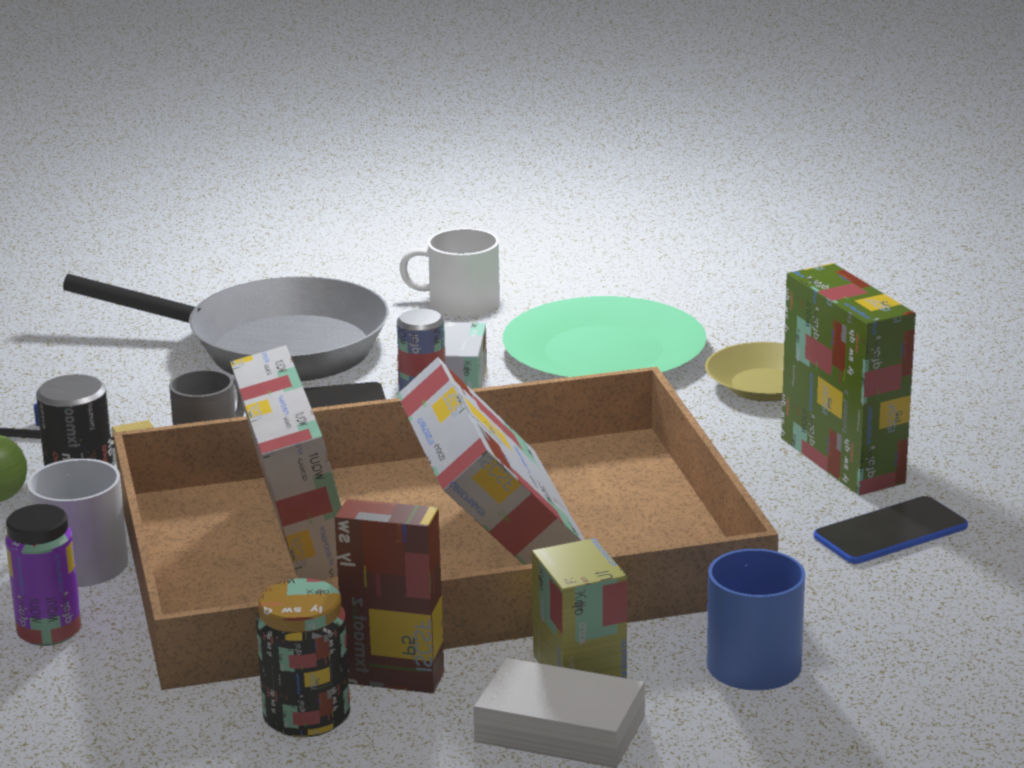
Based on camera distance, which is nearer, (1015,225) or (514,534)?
(514,534)

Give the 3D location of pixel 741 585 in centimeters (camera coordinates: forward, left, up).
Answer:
(226.3, -21.5, -18.9)

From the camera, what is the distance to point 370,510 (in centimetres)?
217.1

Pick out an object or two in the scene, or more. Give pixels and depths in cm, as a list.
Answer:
- plate (603, 336): 292.6 cm
- can (74, 419): 254.9 cm

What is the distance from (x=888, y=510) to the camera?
8.217ft

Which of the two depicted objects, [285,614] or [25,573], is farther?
[25,573]

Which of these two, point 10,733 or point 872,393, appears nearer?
point 10,733

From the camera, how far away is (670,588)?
232.1 cm

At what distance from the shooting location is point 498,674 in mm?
2175

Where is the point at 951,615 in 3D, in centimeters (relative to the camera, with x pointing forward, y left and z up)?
(232.7, -42.4, -22.3)

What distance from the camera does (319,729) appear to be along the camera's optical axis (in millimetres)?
2149

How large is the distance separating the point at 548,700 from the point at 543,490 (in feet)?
1.072

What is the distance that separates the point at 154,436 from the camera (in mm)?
2556

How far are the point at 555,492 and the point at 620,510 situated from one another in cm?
9.1

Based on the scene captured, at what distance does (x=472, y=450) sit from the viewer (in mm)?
2324

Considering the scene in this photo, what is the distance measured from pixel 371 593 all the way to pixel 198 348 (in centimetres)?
81.5

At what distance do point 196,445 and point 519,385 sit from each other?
0.357 meters

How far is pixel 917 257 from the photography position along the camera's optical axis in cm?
314.6
